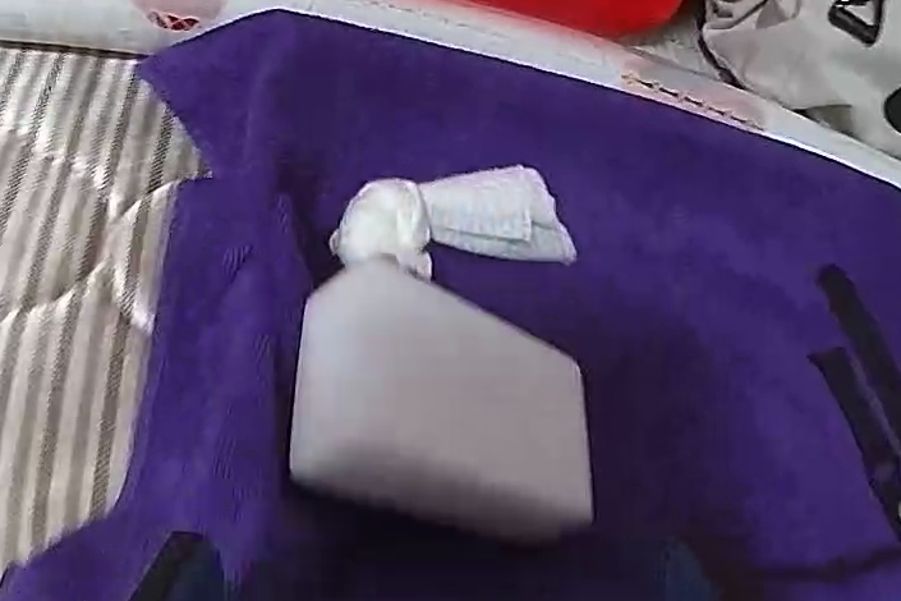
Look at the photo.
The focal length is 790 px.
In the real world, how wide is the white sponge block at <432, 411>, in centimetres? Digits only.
5.5
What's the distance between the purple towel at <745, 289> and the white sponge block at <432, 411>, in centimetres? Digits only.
20.1
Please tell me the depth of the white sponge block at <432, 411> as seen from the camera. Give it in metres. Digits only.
0.182
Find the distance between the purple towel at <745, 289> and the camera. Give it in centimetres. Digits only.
32.7
